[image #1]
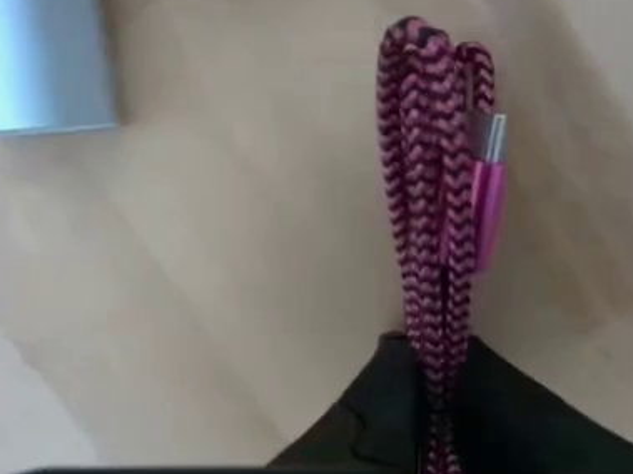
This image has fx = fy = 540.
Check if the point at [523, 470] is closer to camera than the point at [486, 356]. yes
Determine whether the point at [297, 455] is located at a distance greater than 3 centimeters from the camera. yes
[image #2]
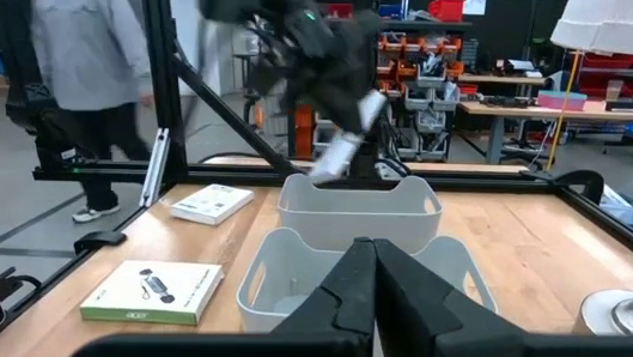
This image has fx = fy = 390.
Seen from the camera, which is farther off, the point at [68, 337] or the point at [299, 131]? the point at [299, 131]
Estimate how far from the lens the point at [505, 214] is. approximately 62.5 centimeters
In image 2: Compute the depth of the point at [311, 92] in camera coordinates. approximately 43.1 centimeters
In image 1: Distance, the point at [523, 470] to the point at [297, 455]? approximately 2.6 centimeters
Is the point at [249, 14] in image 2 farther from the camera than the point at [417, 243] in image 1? yes
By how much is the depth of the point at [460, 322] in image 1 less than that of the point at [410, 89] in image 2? 208.5 centimeters
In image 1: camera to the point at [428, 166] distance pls approximately 8.6 centimeters
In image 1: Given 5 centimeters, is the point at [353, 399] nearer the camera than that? no
